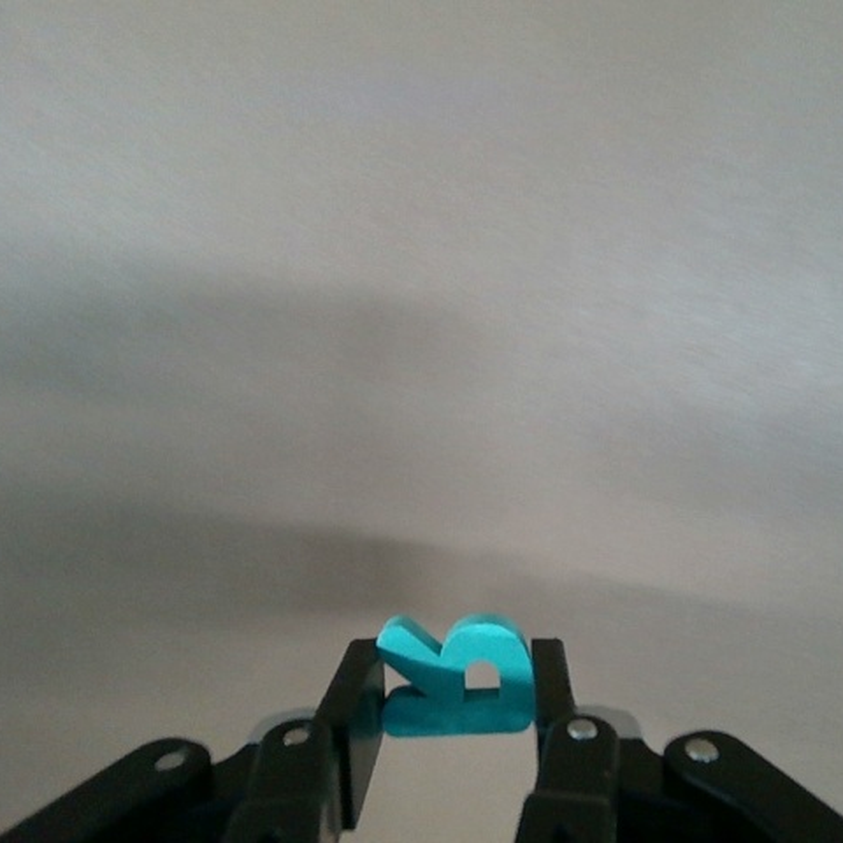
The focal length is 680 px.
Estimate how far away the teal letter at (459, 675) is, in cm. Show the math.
True span ≈ 2.8 cm
Endpoints: (402, 677), (532, 673)
Span in the image = √((532 − 402)² + (677 − 673)²) = 130 px
Distance from the camera = focal length × true span ÷ span in the image = 680 × 2.8 ÷ 130 = 14.6 cm
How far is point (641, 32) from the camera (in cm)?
20.1
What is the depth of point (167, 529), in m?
0.214
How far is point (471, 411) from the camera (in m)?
0.214
